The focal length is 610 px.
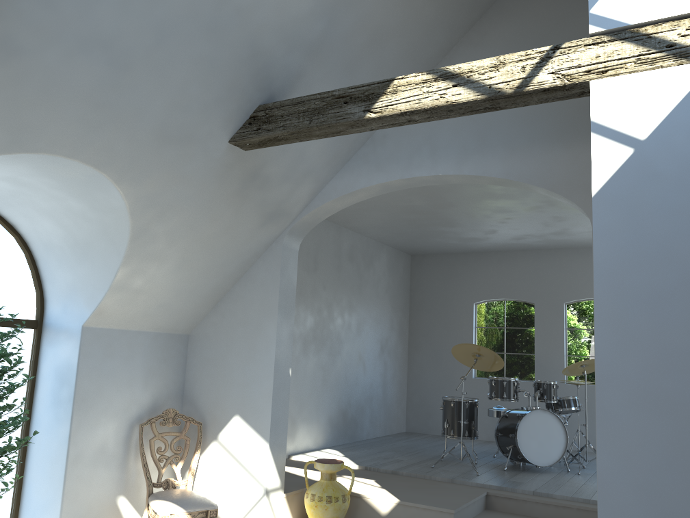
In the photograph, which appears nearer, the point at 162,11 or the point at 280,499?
the point at 162,11

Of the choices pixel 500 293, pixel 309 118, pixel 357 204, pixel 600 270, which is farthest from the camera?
pixel 500 293

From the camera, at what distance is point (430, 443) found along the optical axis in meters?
8.65

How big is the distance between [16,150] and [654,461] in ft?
11.6

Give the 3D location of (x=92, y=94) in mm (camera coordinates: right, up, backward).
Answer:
(-1389, 904, -3340)

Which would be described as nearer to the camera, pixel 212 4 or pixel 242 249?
pixel 212 4

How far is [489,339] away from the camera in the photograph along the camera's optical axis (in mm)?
9640

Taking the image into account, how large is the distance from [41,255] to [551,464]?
5.57m

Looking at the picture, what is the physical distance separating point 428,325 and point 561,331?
2.12 meters

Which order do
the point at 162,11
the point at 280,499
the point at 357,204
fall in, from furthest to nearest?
1. the point at 357,204
2. the point at 280,499
3. the point at 162,11

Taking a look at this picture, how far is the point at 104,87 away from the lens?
3.35 m

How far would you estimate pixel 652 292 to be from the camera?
2734 mm

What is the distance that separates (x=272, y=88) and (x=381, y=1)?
3.06 feet

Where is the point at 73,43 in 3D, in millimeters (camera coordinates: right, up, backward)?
(-1374, 1090, -3069)

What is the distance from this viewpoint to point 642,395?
2688 millimetres

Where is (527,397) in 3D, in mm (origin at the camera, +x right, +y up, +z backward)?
(2744, -2086, -9112)

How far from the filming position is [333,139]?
4.85 meters

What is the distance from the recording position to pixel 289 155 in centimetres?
468

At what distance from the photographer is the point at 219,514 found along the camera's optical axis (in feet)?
17.2

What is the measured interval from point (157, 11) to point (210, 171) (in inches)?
51.3

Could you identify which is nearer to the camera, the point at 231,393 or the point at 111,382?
the point at 111,382

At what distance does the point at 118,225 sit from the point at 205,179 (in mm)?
691

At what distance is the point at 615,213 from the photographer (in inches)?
113
